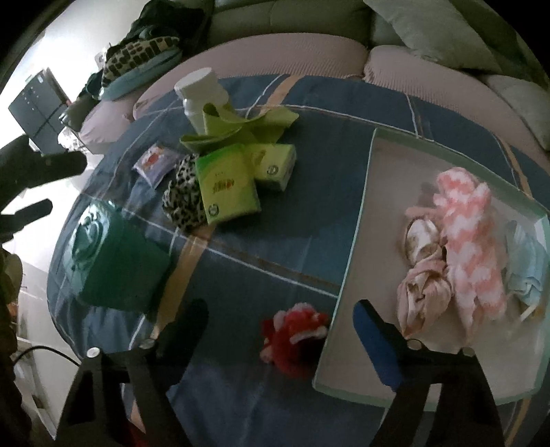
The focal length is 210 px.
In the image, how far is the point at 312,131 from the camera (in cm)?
22.1

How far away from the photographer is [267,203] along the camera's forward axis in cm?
19.3

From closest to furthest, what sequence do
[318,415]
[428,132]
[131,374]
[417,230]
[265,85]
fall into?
[131,374], [318,415], [417,230], [428,132], [265,85]

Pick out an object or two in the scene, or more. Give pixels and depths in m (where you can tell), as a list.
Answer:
- light blue cloth [526, 272]
- lime-green cloth [241, 129]: 0.191 m
- pale green tray [354, 248]
- white-capped bottle [199, 93]: 0.177 m
- tabletop [275, 248]: 0.175 m
- beige crumpled cloth [423, 289]: 0.115 m

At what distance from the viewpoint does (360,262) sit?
0.155 m

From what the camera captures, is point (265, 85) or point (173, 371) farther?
point (265, 85)

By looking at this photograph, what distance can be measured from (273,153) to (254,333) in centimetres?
15.8

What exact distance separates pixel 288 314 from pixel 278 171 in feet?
0.394

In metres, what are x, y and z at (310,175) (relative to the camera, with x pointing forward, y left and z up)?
(0.197, -0.031, 0.065)

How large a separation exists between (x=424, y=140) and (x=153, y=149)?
36.9 cm

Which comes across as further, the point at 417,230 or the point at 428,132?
the point at 428,132

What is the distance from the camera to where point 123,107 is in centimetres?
55.6

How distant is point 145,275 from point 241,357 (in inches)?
4.20

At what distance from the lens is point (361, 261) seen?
0.510 ft

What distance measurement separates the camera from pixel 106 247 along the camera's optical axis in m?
0.113

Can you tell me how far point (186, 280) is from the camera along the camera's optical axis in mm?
175

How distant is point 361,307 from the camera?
3.82 inches

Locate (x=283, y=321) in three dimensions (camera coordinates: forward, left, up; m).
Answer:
(0.127, -0.003, -0.050)
